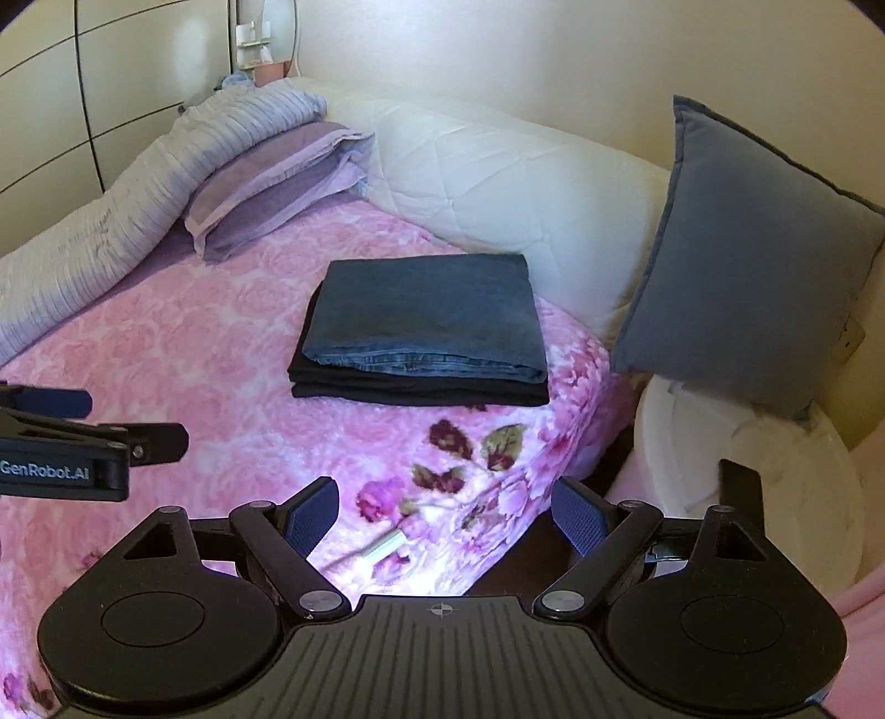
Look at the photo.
To pick up the dark grey garment at pixel x=443, y=316, how wide is it across? Tell me briefly.
Probably around 26.4 cm.
how far is it the pink bedspread at pixel x=194, y=343 to the dark grey garment at pixel x=443, y=316
Tell me briefly.
Around 34.8 cm, point to point.
